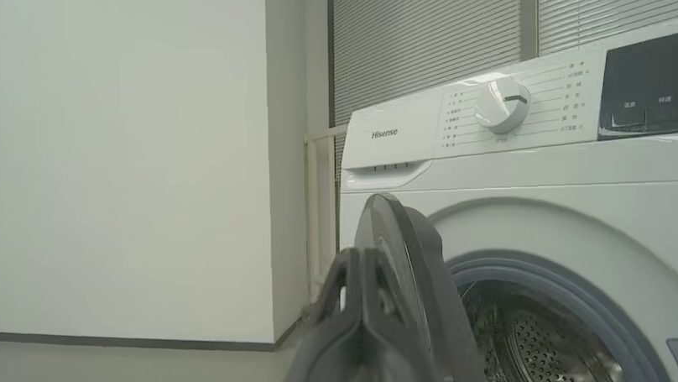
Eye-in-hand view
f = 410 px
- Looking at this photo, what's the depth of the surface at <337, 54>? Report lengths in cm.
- ~234.7 centimetres
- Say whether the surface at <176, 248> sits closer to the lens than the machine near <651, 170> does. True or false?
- False
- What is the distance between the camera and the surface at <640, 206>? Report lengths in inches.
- ~13.1 inches
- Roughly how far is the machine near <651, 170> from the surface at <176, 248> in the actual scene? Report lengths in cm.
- ~164.6 centimetres
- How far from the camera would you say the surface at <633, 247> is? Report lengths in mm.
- ~343 millimetres
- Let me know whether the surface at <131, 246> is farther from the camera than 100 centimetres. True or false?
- True
